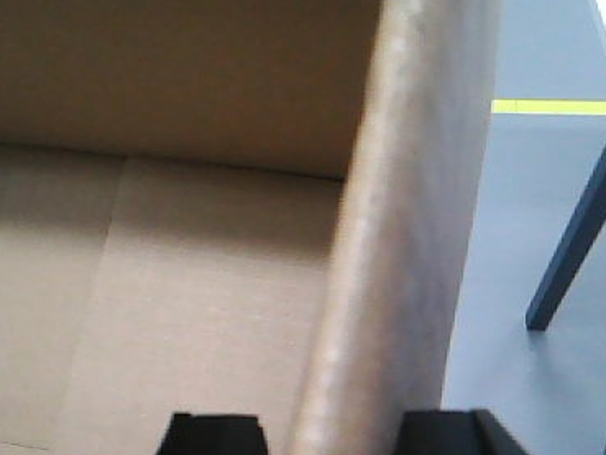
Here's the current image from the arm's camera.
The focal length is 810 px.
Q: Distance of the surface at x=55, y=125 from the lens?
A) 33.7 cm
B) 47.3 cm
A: A
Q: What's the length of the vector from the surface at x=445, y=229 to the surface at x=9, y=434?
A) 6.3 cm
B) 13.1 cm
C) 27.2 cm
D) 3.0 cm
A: C
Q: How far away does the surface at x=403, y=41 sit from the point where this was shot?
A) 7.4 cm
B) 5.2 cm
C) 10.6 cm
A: C
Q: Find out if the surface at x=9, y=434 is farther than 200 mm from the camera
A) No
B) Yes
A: B
